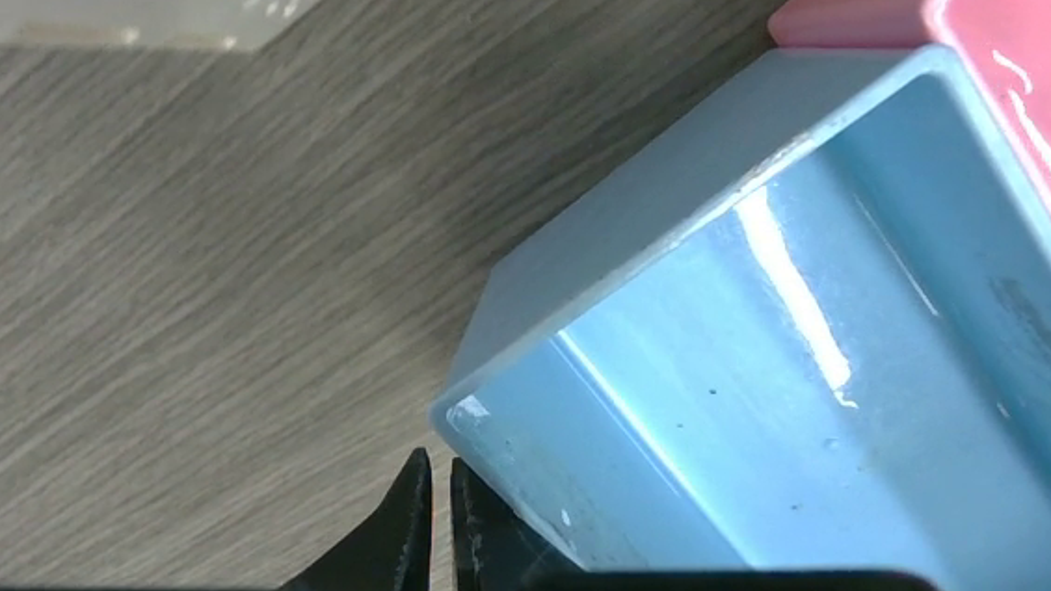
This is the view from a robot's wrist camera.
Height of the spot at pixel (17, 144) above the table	0.0cm
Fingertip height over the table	3.1cm
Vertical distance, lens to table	16.0cm
